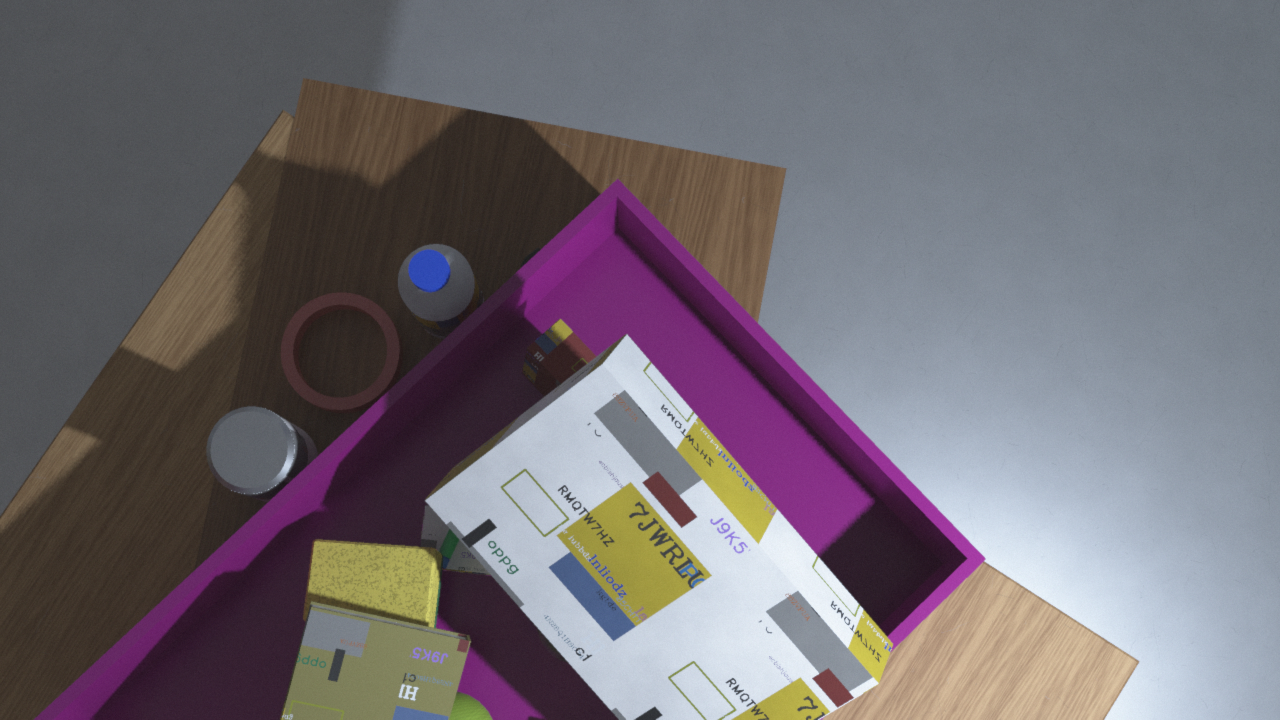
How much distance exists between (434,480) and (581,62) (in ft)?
2.855

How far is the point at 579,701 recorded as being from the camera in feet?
5.059

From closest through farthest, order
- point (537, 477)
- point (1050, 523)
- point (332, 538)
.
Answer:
point (537, 477) → point (332, 538) → point (1050, 523)

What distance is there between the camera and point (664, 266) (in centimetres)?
155.4

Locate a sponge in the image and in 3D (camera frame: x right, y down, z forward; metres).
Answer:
(376, 579), at (-0.201, 0.168, 1.476)

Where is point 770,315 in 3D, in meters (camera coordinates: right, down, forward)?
(0.153, -0.052, 2.262)

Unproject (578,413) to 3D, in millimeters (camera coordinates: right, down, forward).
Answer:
(-43, 37, 1346)

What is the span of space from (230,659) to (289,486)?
187 millimetres

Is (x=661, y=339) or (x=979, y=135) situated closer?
(x=661, y=339)

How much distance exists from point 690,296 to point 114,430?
18.96 inches

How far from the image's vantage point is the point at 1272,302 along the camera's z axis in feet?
7.429

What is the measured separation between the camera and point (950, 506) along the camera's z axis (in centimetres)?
223.1

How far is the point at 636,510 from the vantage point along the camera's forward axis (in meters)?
1.363

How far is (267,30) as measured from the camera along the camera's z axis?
2.308m

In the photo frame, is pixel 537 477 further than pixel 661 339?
No

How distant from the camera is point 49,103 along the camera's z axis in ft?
7.532

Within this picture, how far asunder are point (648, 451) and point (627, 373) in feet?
0.184

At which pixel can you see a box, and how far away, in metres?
(657, 557), 1.373 metres

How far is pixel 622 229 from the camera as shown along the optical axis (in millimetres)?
1585
